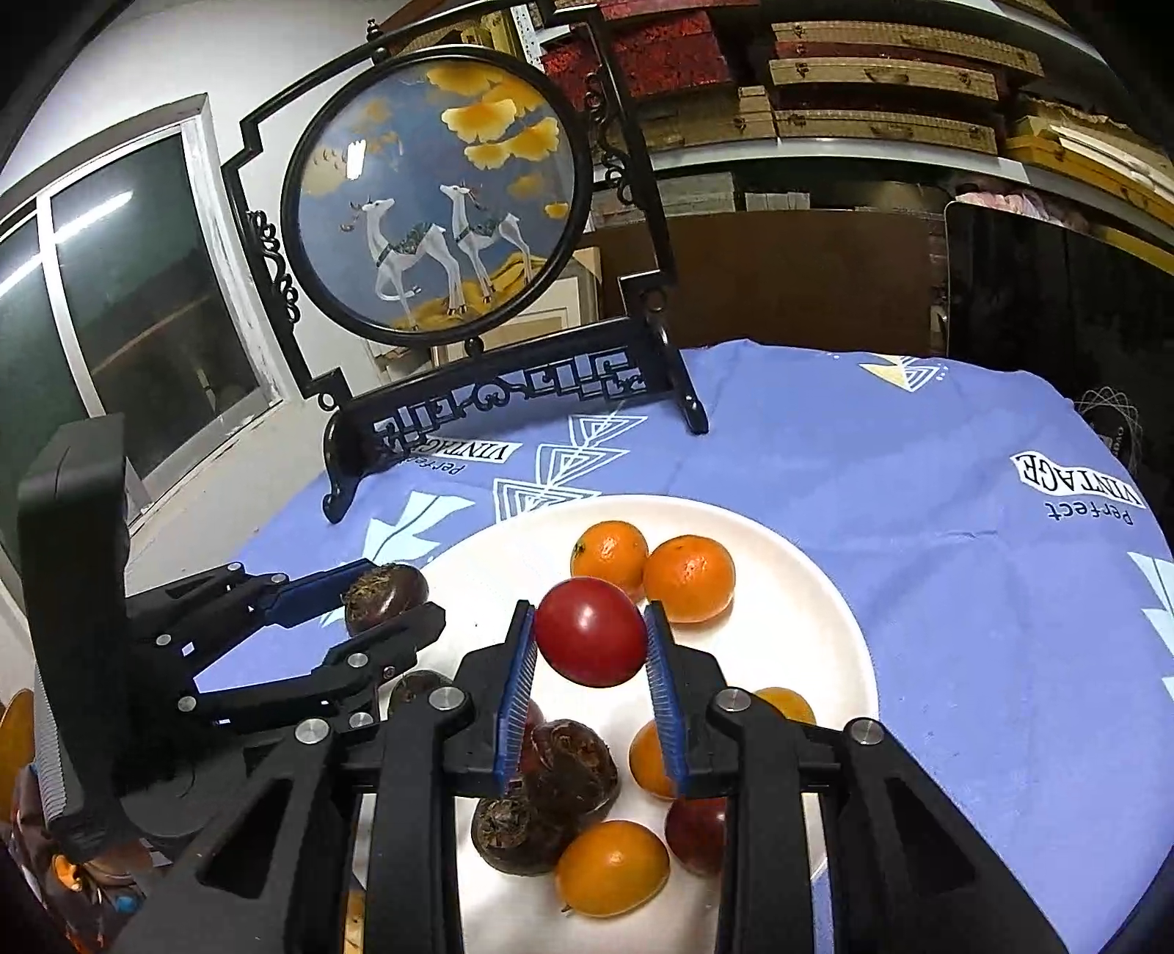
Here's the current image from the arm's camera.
The glossy red round fruit at pixel 588,630 and the round white plate: which of them is farther from the lens?
=> Farther: the round white plate
When you look at this photo, can you tell me which of the two, the orange at pixel 687,571 or the black carved stand at pixel 613,359, is positioned farther away from the camera that took it?
=> The black carved stand, by depth.
With the gripper opened to 1 centimeter, will the glossy red round fruit at pixel 588,630 fit between the fingers? (Y/N)
=> N
To grasp the orange at pixel 687,571, what opening width is needed, in cm? Roughly is fine.
=> Somewhere near 4 centimeters.
